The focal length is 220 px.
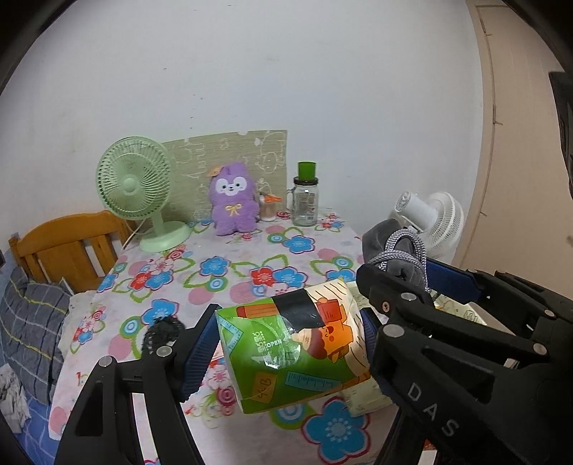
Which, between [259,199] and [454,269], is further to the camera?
[259,199]

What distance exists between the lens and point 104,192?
389 millimetres

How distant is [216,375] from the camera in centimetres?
26.3

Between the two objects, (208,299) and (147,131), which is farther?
(147,131)

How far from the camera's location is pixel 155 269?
1.546 ft

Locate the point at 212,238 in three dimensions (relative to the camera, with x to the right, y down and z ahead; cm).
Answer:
(-21.7, -3.2, 60.1)

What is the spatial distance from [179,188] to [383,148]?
29.31 inches

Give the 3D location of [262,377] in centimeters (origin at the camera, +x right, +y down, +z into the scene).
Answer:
(-1.2, 5.7, 8.6)

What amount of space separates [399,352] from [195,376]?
0.073m

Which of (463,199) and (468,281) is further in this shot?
(463,199)

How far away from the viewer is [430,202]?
0.736 meters

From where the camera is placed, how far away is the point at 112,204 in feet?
1.343

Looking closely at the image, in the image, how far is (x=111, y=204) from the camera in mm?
415

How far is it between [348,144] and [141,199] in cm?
66.7

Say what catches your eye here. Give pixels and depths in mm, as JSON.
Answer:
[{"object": "tissue pack", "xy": [290, 351], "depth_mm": 93}, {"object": "purple plush", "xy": [235, 200], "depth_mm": 595}]

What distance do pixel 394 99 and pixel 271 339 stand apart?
0.905 metres

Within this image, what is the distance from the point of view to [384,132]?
687 millimetres

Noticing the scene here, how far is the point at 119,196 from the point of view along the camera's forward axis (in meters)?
0.401
